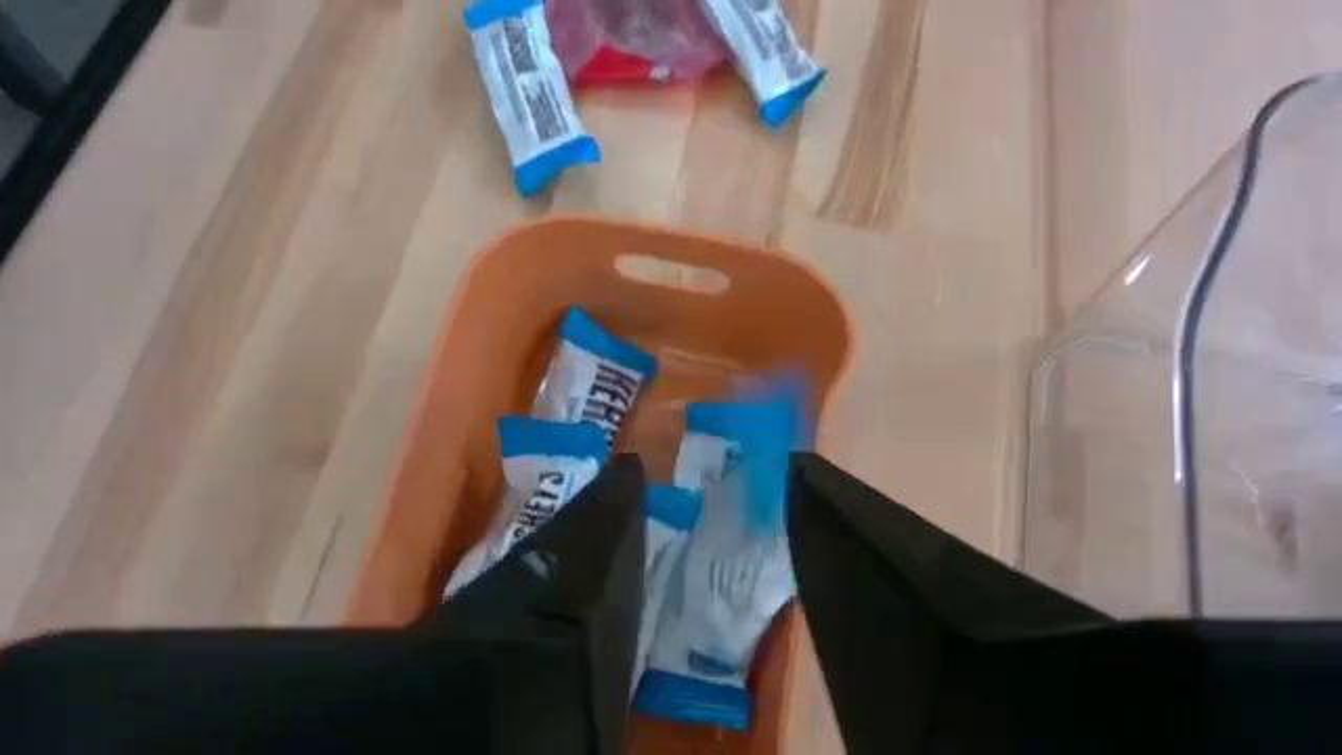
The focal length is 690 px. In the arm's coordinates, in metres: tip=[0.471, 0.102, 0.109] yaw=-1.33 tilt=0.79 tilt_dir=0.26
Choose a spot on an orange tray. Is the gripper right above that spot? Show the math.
Orange tray: at (451, 449)
Going straight down, the gripper lands at: (714, 573)
Offset right in the picture ≈ -0.068 m
Offset up in the picture ≈ 0.029 m
Picture right, in the arm's axes = (cos(yaw), sin(yaw)) = (cos(-1.33), sin(-1.33)) = (0.238, -0.971)
Picture up, in the arm's axes = (-sin(yaw), cos(yaw)) = (0.971, 0.238)
Move = offset right * picture right + offset up * picture up = -0.068 * (0.238, -0.971) + 0.029 * (0.971, 0.238) = (0.012, 0.073) m
New position = tip + move = (0.471, 0.102) + (0.012, 0.073) = (0.483, 0.175) m
Length of the move = sqrt(0.012^2 + 0.073^2) = 0.074 m
Lined up (within 0.02 m)? 0.074 >= 0.02, so no
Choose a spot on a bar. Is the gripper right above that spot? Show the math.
Bar: at (739, 472)
Going straight down, the gripper lands at: (714, 573)
Offset right in the picture ≈ 0.008 m
Offset up in the picture ≈ 0.029 m
Picture right, in the arm's axes = (cos(yaw), sin(yaw)) = (cos(-1.33), sin(-1.33)) = (0.238, -0.971)
Picture up, in the arm's axes = (-sin(yaw), cos(yaw)) = (0.971, 0.238)
Move = offset right * picture right + offset up * picture up = 0.008 * (0.238, -0.971) + 0.029 * (0.971, 0.238) = (0.030, -0.001) m
New position = tip + move = (0.471, 0.102) + (0.030, -0.001) = (0.501, 0.101) m
Length of the move = sqrt(0.030^2 + (-0.001)^2) = 0.030 m
Lined up (within 0.02 m)? 0.030 >= 0.02, so no
